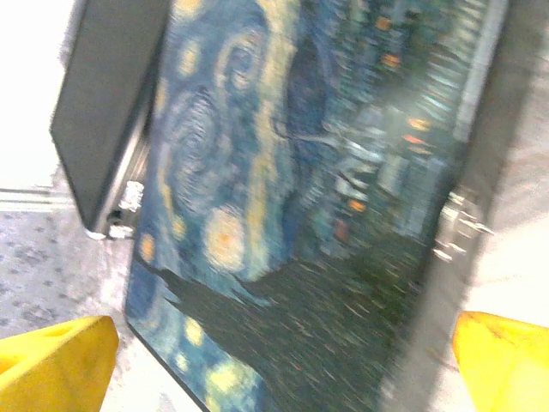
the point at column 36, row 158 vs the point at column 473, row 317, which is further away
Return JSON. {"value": "point at column 36, row 158"}
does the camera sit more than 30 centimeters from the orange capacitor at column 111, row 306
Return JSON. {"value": null}
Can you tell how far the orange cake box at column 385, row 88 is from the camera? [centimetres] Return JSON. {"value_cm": null}
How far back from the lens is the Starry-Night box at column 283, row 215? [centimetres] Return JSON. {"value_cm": 13.5}
